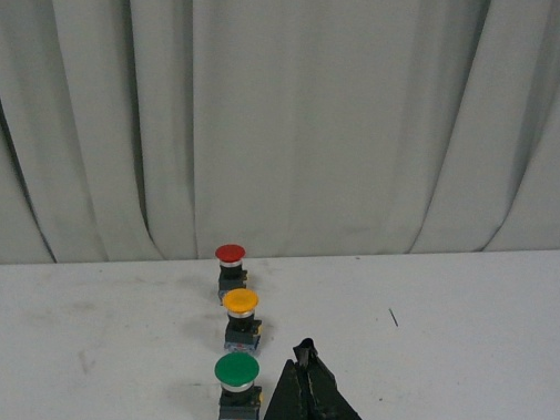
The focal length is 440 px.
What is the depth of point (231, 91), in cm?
54.0
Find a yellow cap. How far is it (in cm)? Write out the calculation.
Location: (240, 301)
Edges: (223, 300), (257, 300)
Size in pixels = 257 − 223 = 34 px
Real size ≈ 3.7 cm
Depth = focal length × real size ÷ size in pixels = 440 × 3.7 ÷ 34 = 47.9 cm
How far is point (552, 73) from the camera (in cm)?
54.2
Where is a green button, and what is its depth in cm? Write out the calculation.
Location: (237, 368)
Edges: (215, 369), (258, 369)
Size in pixels = 258 − 215 = 43 px
Real size ≈ 3.7 cm
Depth = focal length × real size ÷ size in pixels = 440 × 3.7 ÷ 43 = 37.9 cm
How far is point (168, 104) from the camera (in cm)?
54.4
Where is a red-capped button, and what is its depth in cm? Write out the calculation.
Location: (230, 253)
Edges: (215, 253), (244, 253)
Size in pixels = 244 − 215 = 29 px
Real size ≈ 3.7 cm
Depth = focal length × real size ÷ size in pixels = 440 × 3.7 ÷ 29 = 56.1 cm
